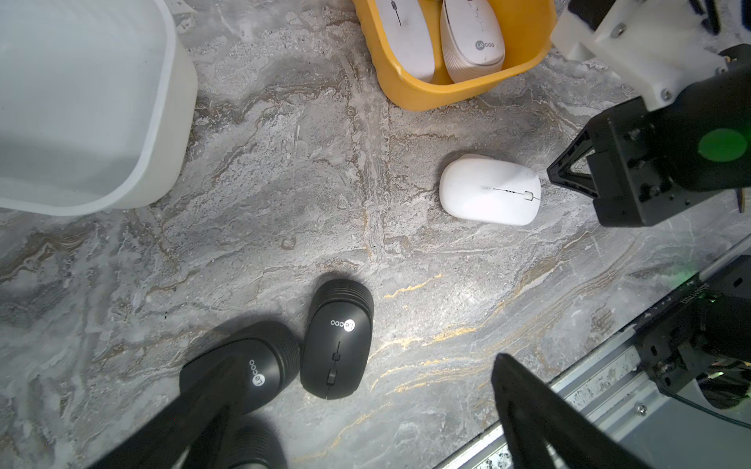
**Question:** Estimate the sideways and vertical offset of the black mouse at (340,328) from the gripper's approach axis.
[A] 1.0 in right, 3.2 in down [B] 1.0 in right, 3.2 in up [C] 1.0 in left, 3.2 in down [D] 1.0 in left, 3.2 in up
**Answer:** [C]

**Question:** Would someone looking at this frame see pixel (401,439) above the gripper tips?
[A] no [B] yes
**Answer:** [A]

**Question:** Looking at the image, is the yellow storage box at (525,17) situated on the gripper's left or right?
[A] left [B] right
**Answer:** [B]

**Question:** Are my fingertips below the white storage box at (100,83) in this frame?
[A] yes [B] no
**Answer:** [A]

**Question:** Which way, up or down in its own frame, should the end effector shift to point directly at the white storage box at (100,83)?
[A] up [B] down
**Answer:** [A]

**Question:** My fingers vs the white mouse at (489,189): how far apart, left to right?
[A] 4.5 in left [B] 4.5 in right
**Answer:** [B]

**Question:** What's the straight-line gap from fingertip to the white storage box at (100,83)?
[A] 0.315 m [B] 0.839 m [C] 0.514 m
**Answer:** [A]

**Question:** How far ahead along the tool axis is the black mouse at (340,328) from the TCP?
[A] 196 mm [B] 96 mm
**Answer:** [B]

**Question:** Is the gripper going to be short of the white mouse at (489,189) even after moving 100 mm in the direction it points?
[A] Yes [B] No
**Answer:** [A]

